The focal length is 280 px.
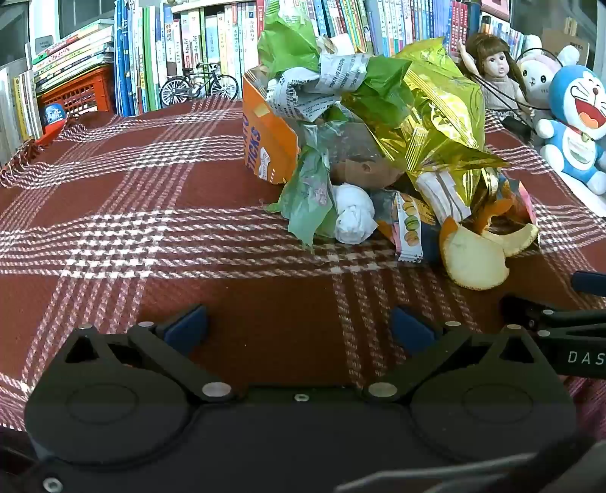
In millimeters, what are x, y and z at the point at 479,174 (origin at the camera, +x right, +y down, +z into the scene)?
(144, -53, 193)

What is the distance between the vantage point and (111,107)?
49.1 cm

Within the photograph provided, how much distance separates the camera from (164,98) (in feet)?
1.702

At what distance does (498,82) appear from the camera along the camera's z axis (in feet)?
1.460

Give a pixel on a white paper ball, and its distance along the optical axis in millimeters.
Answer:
(354, 217), 182 millimeters

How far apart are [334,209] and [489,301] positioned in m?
0.125

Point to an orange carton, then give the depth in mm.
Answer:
(266, 140), 215 mm

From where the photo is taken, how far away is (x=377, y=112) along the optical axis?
0.170 metres

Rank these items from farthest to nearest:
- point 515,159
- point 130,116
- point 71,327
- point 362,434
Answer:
point 130,116, point 515,159, point 71,327, point 362,434

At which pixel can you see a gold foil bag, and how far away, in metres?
(436,114), 0.185 metres

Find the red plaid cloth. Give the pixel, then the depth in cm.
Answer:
(151, 212), 21.9 cm

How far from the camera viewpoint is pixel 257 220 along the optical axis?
0.701 feet

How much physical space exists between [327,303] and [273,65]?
15.1 cm

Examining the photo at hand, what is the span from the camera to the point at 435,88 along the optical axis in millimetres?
185

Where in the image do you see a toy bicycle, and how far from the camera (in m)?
[198,85], 0.530 m

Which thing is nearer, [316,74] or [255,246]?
[316,74]

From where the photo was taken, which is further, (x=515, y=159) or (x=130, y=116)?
(x=130, y=116)

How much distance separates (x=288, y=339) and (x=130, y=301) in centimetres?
10.2

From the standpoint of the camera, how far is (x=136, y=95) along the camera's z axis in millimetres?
500

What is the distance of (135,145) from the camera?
339 mm

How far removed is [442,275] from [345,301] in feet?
0.242

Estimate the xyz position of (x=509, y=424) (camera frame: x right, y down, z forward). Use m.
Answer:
(0.042, 0.038, 0.036)

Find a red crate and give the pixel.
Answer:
(75, 94)
